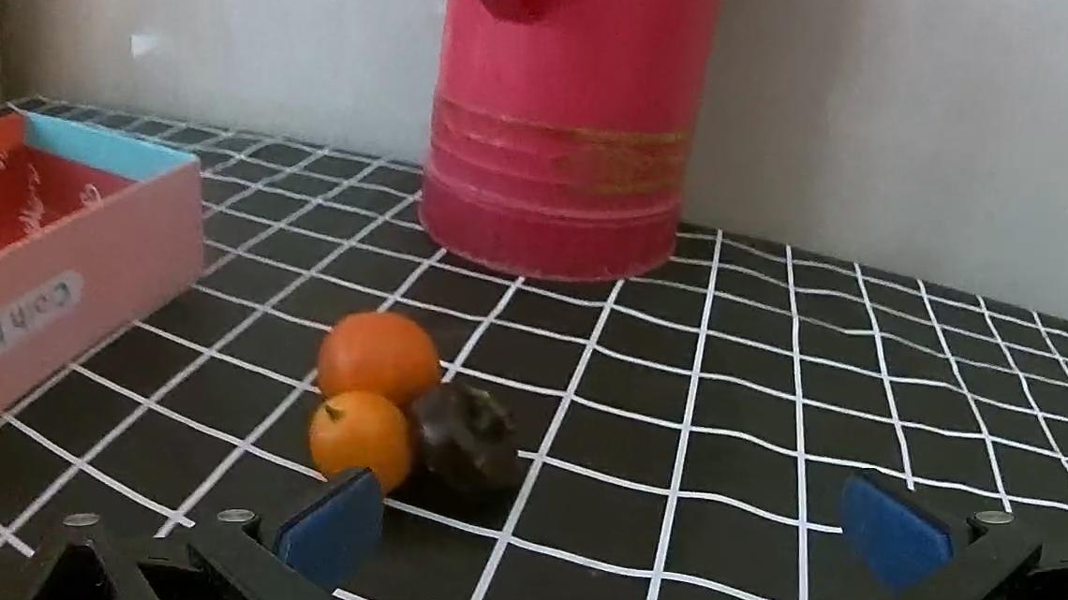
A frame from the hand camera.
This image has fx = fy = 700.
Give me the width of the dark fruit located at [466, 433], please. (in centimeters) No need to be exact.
3
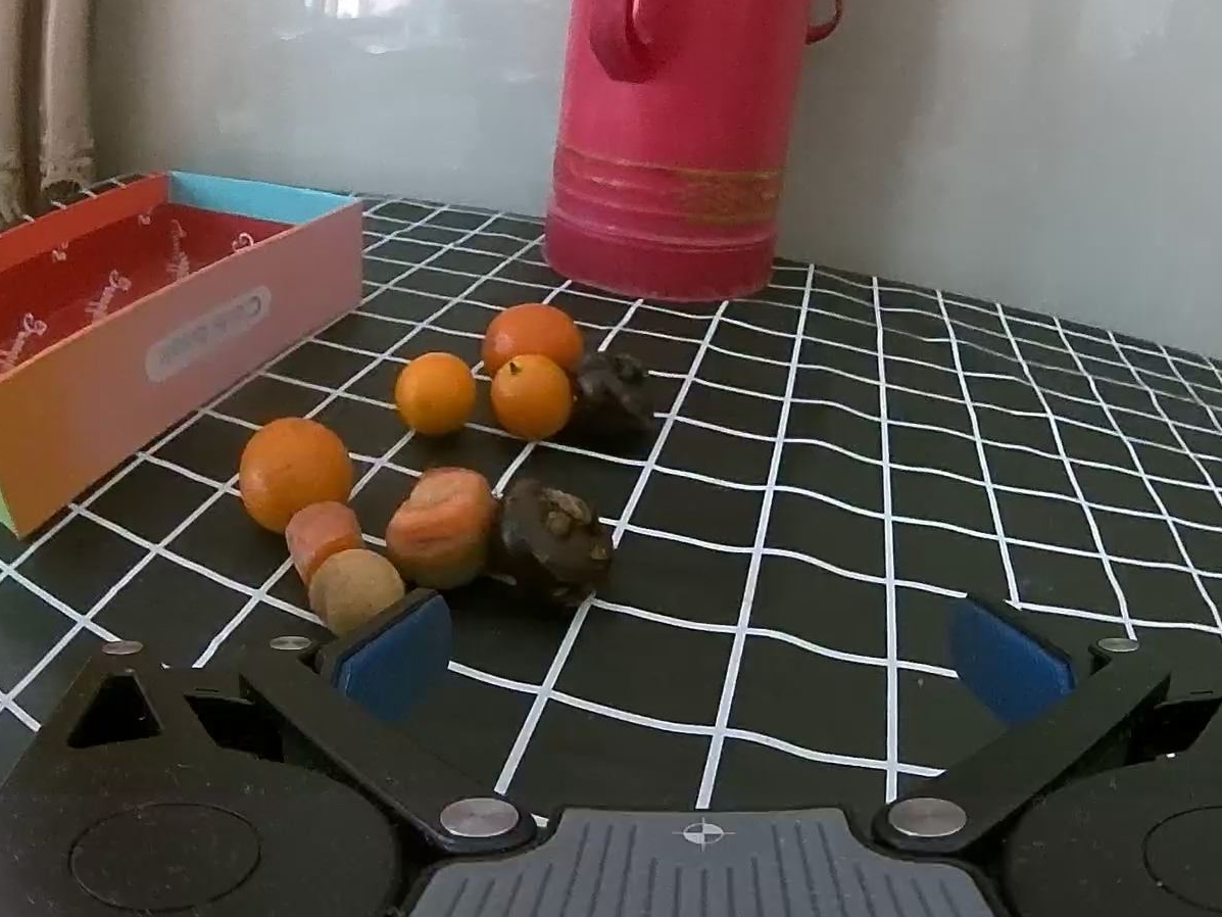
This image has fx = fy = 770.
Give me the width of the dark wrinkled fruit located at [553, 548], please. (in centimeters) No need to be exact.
3
